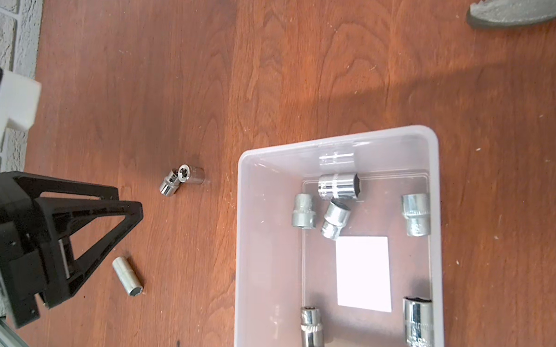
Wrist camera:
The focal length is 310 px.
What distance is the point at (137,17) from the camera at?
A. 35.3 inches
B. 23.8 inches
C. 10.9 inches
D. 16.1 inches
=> D
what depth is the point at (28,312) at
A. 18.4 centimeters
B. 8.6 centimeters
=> A
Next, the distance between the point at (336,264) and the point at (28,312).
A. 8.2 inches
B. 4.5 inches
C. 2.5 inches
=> A
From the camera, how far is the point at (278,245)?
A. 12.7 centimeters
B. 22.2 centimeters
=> B
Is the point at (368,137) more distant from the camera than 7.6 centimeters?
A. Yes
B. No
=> A
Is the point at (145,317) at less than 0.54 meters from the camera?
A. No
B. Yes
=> B
